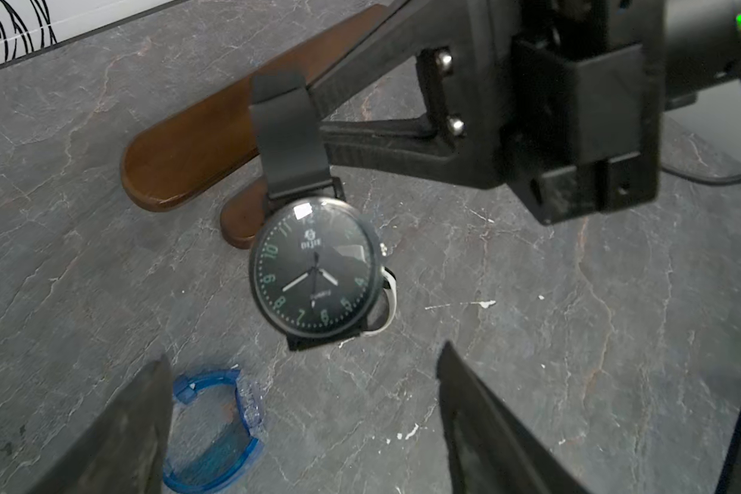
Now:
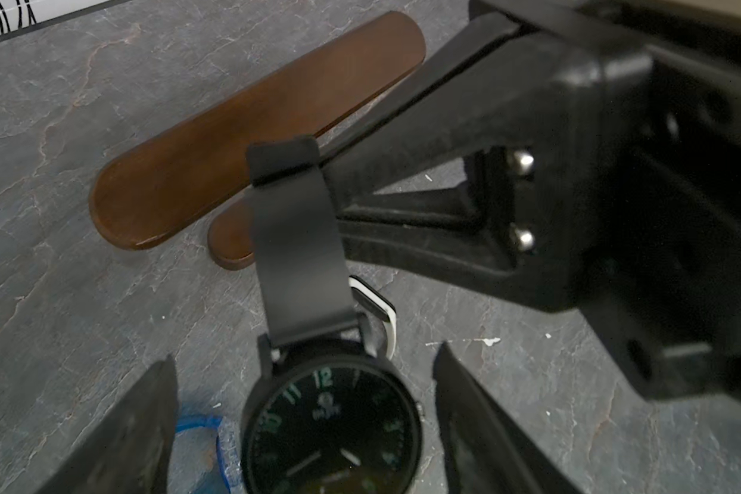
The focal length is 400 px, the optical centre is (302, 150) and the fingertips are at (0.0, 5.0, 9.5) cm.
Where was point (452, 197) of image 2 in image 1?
[416, 122]
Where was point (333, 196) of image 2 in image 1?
[315, 105]
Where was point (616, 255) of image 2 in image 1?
[522, 129]
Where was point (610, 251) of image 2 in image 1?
[518, 128]
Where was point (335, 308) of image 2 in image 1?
[314, 169]
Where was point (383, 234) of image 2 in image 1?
[356, 140]
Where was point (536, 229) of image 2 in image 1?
[463, 115]
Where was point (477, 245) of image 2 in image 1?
[428, 145]
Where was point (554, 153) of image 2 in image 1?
[463, 50]
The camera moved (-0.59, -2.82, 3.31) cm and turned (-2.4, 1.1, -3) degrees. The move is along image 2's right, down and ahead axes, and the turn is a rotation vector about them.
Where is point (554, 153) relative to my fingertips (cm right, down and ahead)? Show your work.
In image 1: (463, 50)
Lens distortion: small, but non-square pixels can throw off triangulation
Estimated depth ~ 8.3 cm
Right of the camera = (x - centre x) * depth / focal length = (554 - 302) * 8.3 / 400 = 5.2 cm
Down from the camera = (y - centre y) * depth / focal length = (153 - 150) * 8.3 / 400 = 0.1 cm
Offset = (right, down, depth) - fingertips = (5.2, 0.1, 8.3) - (0.0, 5.0, 9.5) = (5.2, -4.9, -1.2) cm
Between the fingers? no
